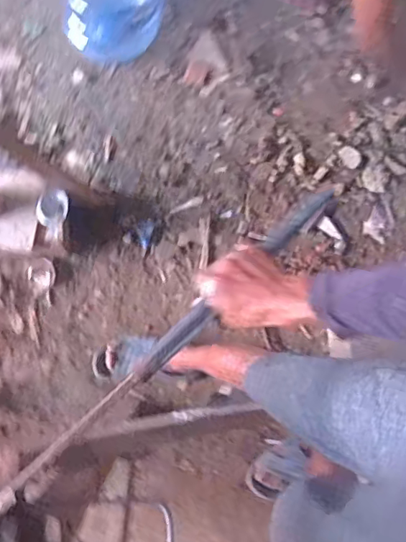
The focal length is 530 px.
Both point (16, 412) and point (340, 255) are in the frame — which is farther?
point (340, 255)

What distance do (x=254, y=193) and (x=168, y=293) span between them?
0.405 m

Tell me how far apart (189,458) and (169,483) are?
0.083 m

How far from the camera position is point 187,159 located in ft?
5.245

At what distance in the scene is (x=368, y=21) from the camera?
69.92 inches

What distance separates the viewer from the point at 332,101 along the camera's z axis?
1.762 meters

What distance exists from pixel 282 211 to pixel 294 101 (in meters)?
0.356

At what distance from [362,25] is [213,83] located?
19.48 inches

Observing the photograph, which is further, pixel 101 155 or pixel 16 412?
pixel 101 155

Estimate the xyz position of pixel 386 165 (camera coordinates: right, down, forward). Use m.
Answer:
(0.519, -0.304, 1.728)

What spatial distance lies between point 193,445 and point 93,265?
0.551 meters

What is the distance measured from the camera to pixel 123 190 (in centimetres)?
151.6

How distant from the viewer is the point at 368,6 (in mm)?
1728

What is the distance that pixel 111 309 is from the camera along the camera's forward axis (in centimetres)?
142.5

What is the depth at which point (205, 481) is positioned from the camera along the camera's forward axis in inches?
54.57

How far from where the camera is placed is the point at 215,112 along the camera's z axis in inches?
64.91

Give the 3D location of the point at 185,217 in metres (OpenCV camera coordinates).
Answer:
(-0.065, -0.151, 1.561)

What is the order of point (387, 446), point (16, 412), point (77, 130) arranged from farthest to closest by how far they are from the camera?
1. point (77, 130)
2. point (16, 412)
3. point (387, 446)

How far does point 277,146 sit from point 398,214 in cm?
40.7

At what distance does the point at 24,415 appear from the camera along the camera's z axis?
1271 mm

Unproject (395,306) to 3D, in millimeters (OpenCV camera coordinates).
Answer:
(168, 36, 521)

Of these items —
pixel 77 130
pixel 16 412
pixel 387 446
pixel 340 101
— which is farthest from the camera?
pixel 340 101

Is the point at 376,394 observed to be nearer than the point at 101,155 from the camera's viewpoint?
Yes
